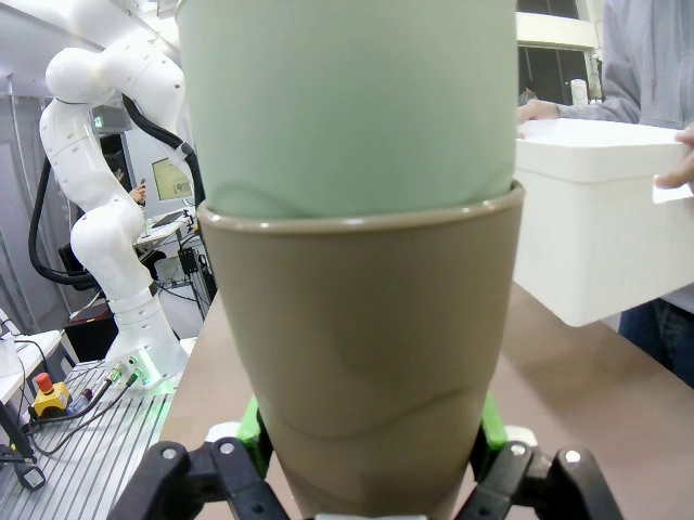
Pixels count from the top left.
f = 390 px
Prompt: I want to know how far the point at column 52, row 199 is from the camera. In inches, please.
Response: Approximately 140.0 inches.

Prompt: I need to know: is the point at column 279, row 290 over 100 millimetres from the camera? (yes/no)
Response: no

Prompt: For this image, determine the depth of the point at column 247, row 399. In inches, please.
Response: 18.6 inches.

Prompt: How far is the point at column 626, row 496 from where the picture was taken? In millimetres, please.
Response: 224 millimetres.

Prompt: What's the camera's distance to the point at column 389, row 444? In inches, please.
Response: It's about 3.4 inches away.

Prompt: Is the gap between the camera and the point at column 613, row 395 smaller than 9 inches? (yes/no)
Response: no

